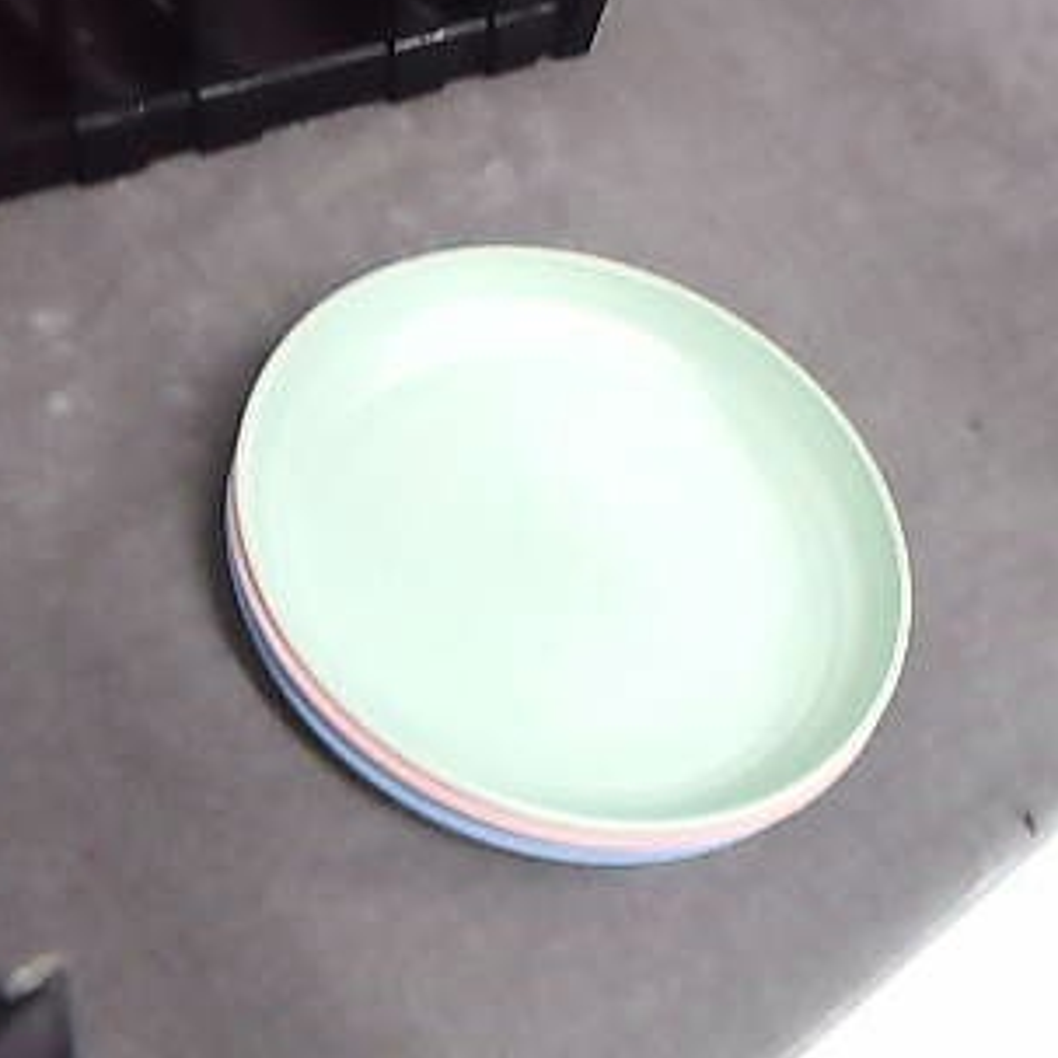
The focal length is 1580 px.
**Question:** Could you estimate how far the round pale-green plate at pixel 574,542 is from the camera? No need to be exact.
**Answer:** Approximately 0.49 m.

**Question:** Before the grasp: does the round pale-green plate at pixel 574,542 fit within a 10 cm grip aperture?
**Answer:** No.

